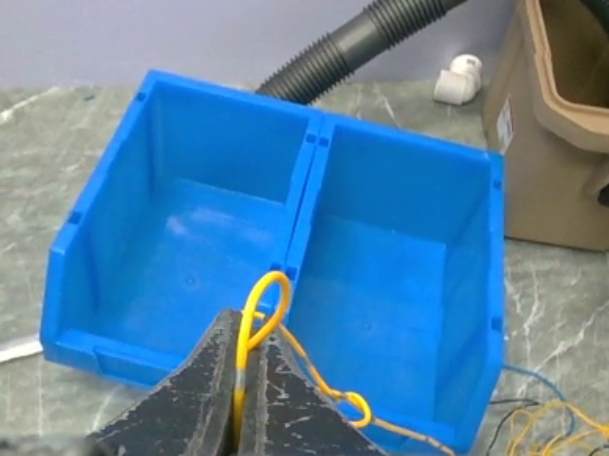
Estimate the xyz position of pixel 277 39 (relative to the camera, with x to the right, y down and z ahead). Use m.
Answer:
(-0.030, -0.200, 0.728)

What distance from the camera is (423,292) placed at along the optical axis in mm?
601

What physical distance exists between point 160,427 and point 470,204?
53.2 cm

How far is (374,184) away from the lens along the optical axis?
1.969 feet

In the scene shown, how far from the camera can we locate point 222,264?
588 mm

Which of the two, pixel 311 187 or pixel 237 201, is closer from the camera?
pixel 311 187

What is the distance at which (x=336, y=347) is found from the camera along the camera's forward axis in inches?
21.73

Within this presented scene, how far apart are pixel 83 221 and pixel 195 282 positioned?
13.7cm

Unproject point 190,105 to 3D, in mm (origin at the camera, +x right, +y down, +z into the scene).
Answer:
(-97, -103, 573)

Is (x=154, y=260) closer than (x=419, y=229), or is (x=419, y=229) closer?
(x=154, y=260)

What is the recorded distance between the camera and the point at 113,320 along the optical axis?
1.758 ft

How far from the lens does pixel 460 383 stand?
18.95 inches

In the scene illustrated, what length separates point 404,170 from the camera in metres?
0.58

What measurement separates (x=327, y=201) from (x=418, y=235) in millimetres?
92

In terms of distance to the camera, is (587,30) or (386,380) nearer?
(386,380)

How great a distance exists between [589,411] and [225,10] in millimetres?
504

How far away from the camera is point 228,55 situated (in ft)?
2.40

